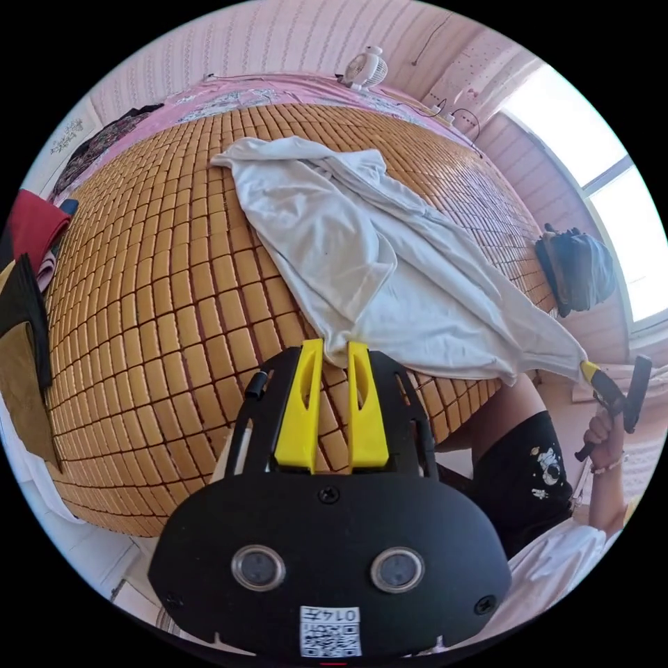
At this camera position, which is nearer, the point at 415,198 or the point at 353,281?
the point at 353,281

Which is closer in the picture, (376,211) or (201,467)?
(201,467)

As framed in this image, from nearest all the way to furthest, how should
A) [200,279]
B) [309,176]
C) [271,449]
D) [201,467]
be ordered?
[271,449] → [201,467] → [200,279] → [309,176]

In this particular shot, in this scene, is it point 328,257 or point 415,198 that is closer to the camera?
point 328,257

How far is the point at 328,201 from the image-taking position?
0.644ft

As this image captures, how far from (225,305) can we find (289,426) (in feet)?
0.477

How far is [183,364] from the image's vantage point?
14.8 centimetres

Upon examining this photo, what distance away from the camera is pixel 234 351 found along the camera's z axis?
0.162m

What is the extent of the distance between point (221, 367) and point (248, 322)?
4.8cm

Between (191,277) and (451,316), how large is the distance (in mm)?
309

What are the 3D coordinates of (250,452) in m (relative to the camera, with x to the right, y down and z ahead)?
(-0.031, 0.040, 0.060)

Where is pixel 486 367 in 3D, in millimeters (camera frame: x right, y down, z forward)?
(203, 36, 218)

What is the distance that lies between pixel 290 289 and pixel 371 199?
0.177 metres

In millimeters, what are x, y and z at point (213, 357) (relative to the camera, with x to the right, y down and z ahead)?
(-110, 14, 157)

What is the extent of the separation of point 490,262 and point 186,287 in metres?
0.478

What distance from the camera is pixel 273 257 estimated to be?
18.3 centimetres

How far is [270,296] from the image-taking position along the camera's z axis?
17.9 cm

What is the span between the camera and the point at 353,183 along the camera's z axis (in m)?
0.216

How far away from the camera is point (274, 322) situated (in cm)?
17.6

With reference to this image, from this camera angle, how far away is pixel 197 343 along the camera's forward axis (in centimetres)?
15.5

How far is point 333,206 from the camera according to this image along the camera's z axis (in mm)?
195

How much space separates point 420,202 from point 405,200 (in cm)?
2.7

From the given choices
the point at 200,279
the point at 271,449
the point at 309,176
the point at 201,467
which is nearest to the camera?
the point at 271,449
